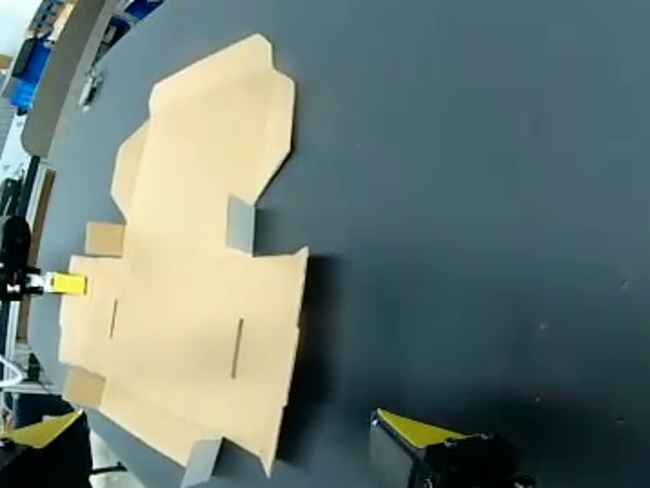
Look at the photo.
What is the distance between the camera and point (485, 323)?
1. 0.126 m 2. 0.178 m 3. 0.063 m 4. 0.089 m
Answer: 2
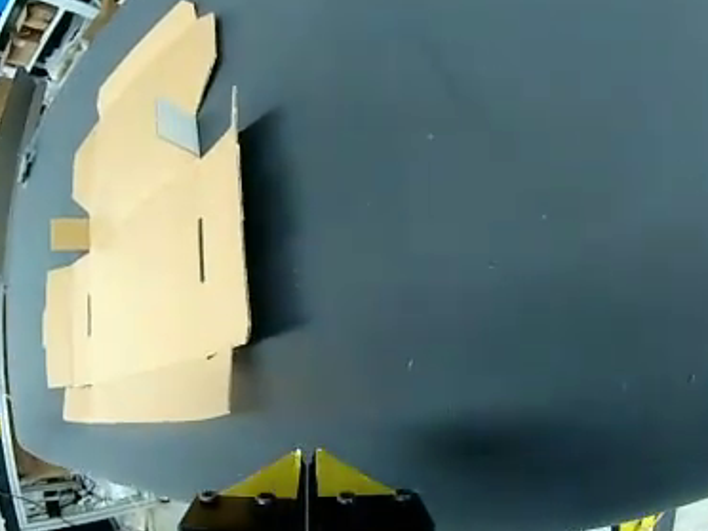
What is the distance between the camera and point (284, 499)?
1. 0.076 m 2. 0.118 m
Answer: 1
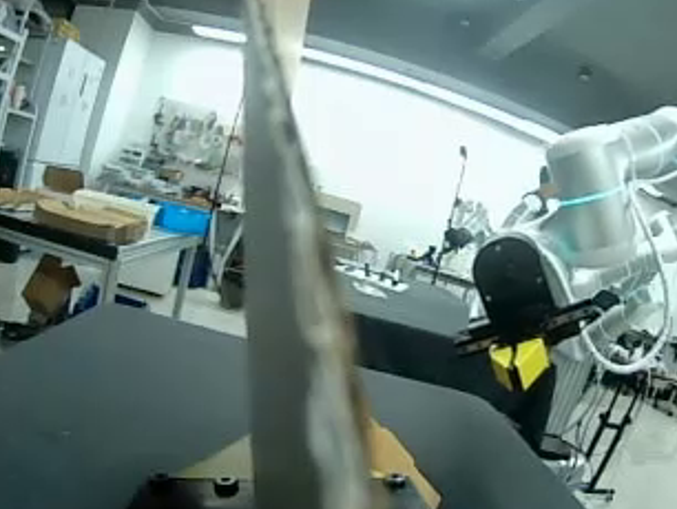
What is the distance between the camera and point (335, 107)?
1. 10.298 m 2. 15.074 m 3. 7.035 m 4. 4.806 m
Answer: 4
